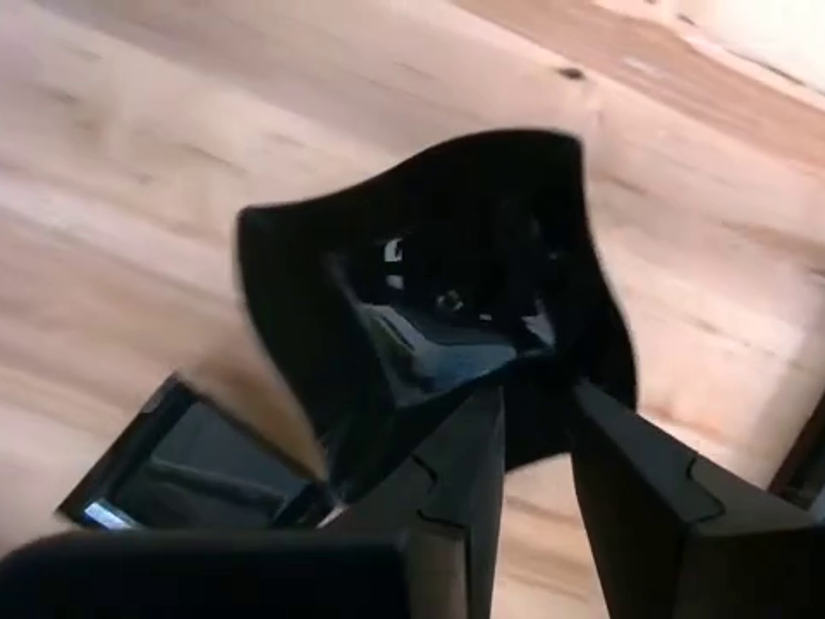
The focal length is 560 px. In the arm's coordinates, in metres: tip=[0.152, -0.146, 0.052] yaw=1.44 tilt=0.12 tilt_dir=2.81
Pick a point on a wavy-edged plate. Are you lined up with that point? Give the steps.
Wavy-edged plate: pixel (444, 294)
Where the gripper would land: (520, 321)
Offset right in the picture ≈ -0.023 m
Offset up in the picture ≈ 0.008 m
Picture right, in the arm's axes = (cos(yaw), sin(yaw)) = (cos(1.44), sin(1.44)) = (0.130, 0.991)
Picture up, in the arm's axes = (-sin(yaw), cos(yaw)) = (-0.991, 0.130)
Move = offset right × picture right + offset up × picture up = -0.023 × (0.130, 0.991) + 0.008 × (-0.991, 0.130) = (-0.011, -0.022) m
Target = tip + move = (0.152, -0.146) + (-0.011, -0.022) = (0.141, -0.168) m
Length of the move = √((-0.011)² + (-0.022)²) = 0.025 m
Lined up (within 0.02 m)? 0.025 ≥ 0.02, so no
